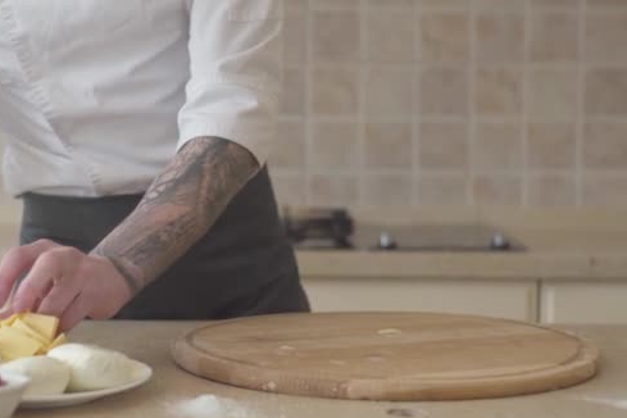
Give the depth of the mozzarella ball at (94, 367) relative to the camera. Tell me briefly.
About 1.88 m.
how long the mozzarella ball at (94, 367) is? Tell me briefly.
Maybe 0.08 m.
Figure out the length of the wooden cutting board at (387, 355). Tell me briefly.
Estimated 0.45 m.
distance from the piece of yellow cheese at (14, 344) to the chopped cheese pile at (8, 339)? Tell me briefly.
roughly 0.01 m
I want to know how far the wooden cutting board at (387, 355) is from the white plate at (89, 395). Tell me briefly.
Best guess: 0.36 m.
